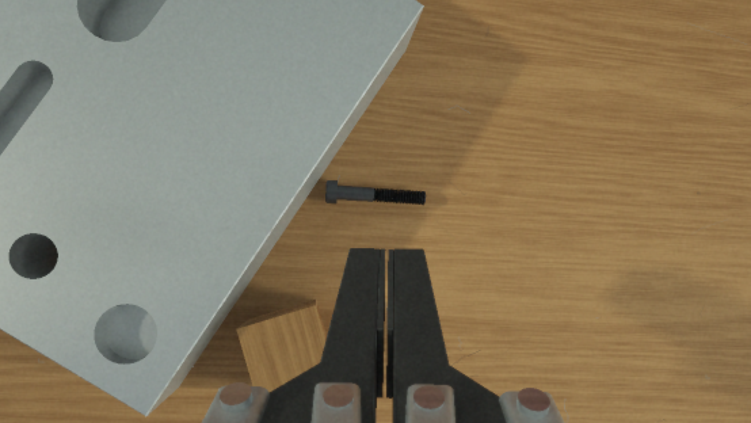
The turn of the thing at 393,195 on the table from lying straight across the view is 3 deg.
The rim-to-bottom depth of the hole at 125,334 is 0.008 m.
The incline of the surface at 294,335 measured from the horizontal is 0 deg.
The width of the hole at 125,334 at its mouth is 0.019 m.
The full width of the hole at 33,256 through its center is 0.014 m.
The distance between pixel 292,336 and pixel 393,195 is 0.068 m.
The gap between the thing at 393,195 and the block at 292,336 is 0.038 m.
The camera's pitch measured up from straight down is 9 deg.
